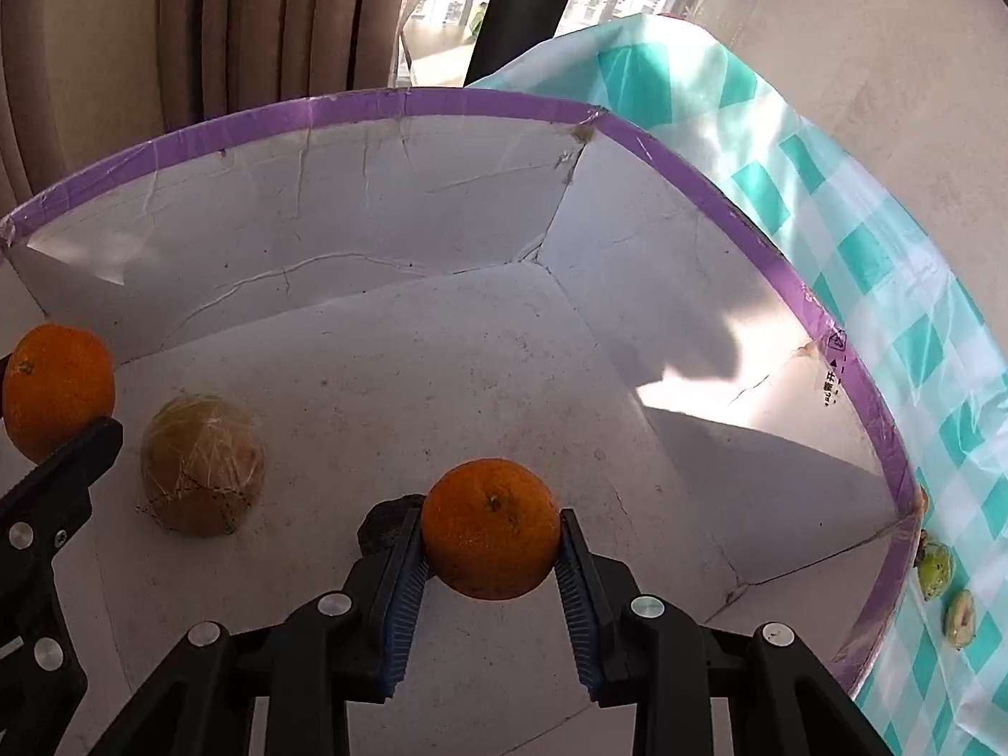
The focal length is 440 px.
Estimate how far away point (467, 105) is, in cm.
16.4
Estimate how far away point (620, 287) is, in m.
0.229
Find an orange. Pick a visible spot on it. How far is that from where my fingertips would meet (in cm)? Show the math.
Where the fingertips would meet: pixel (494, 536), depth ≈ 12.9 cm
Orange: pixel (488, 520), depth ≈ 9.9 cm
Ahead = object depth - fingertip depth = 9.9 - 12.9 = -3.0 cm
Right of the fingertips ≈ -0.2 cm
Down from the fingertips ≈ -1.2 cm
Total distance = √(ahead² + right² + down²) = √((-3.0)² + (-0.2)² + (-1.2)²) = 3.2 cm
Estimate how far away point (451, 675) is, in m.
0.153
